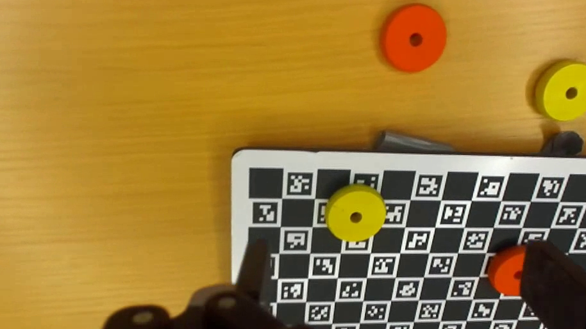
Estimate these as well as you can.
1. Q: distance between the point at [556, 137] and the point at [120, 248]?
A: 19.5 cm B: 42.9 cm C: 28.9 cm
C
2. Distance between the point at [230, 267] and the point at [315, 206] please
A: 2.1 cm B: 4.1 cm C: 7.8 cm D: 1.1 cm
C
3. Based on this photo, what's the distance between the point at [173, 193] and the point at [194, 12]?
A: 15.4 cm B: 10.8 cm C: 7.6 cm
B
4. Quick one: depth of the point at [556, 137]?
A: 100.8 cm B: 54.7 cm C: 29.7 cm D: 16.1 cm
C
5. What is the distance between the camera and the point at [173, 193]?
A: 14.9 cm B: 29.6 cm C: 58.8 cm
B
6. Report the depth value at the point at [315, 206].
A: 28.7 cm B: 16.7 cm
A
